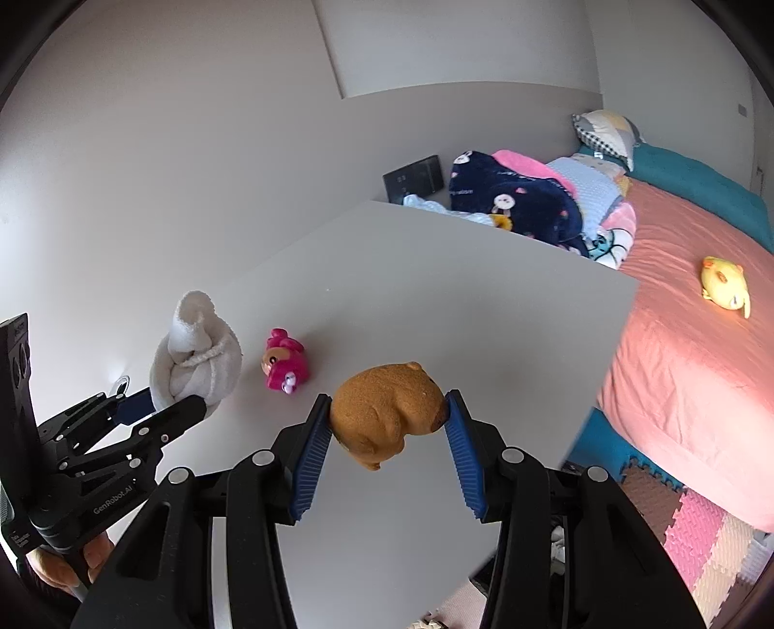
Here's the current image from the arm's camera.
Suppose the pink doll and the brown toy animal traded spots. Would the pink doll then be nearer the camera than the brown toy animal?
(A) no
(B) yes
B
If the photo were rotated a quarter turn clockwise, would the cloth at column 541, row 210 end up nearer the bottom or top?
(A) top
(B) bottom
B
